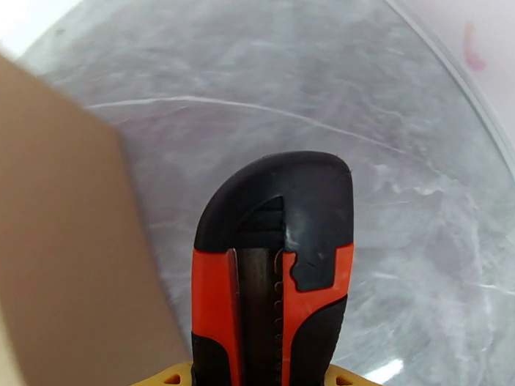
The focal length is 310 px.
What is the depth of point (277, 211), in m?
0.066
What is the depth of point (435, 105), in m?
0.215
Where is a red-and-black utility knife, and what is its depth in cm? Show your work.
Pixel: (272, 255)
Edge pixels: (192, 298), (346, 298)
Size in the image = 346 − 192 = 154 px
True size ≈ 3.6 cm
Distance = focal length × true size ÷ size in the image = 310 × 3.6 ÷ 154 = 7.2 cm
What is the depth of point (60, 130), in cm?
16.1
